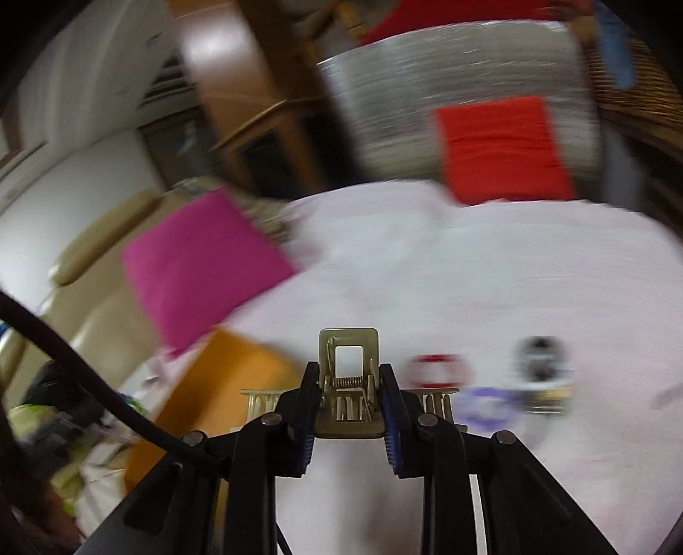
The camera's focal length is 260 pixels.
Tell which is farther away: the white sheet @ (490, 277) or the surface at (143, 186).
Of the white sheet @ (490, 277) and the surface at (143, 186), the more distant from the viewpoint is the surface at (143, 186).
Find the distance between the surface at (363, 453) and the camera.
The surface at (363, 453) lies at roughly 23.4 cm from the camera.
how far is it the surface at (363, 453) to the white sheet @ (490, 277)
Measured in 3D, the distance from the surface at (363, 453) to the white sheet @ (490, 277) is 30.3 cm.
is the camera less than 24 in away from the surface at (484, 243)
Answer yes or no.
yes
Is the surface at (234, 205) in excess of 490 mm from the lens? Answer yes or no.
yes
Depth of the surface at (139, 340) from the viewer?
Relative to the camera, the surface at (139, 340) sits at a depth of 52.5 cm.
